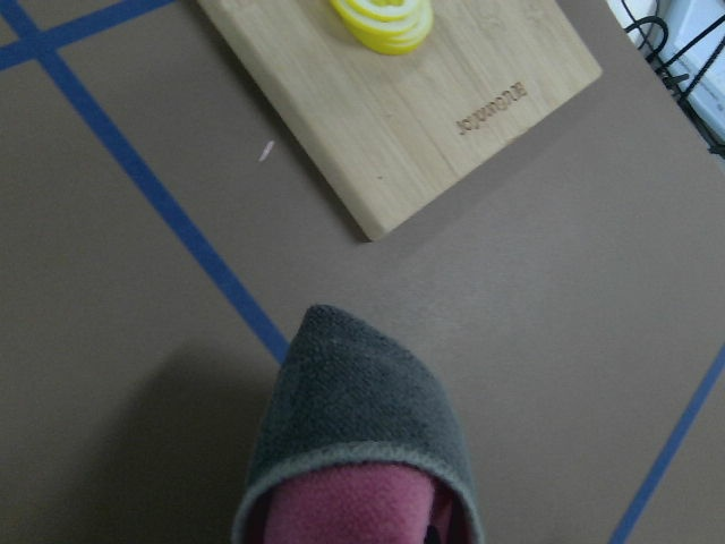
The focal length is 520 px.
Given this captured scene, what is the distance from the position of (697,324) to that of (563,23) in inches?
9.58

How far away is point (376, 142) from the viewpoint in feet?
0.942

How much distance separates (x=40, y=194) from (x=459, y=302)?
21.6cm

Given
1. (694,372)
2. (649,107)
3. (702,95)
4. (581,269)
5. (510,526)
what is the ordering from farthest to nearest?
1. (702,95)
2. (649,107)
3. (694,372)
4. (581,269)
5. (510,526)

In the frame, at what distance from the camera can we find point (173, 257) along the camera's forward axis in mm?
243

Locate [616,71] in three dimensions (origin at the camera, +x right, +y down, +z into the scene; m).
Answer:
(0.202, -0.159, 0.418)

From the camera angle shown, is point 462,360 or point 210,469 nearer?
point 210,469

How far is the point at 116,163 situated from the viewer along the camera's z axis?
24.2 cm

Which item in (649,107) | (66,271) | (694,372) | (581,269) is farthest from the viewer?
(649,107)

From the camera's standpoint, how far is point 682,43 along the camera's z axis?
618 millimetres

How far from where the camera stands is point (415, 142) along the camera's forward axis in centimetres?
29.8

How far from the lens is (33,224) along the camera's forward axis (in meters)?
0.222

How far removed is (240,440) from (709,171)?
434 mm

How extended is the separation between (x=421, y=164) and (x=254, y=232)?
0.336 feet

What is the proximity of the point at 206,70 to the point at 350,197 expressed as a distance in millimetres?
99

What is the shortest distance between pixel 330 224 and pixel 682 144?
13.03 inches

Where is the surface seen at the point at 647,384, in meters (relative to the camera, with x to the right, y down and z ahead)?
(0.190, 0.077, 0.351)

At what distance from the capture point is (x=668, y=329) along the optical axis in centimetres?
37.3

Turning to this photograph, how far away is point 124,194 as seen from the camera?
0.241 metres

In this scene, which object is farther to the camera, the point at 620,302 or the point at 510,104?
the point at 620,302

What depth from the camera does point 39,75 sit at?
0.778ft

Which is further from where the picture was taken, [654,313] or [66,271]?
[654,313]

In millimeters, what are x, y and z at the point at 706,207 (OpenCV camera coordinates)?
(280, -51, 427)
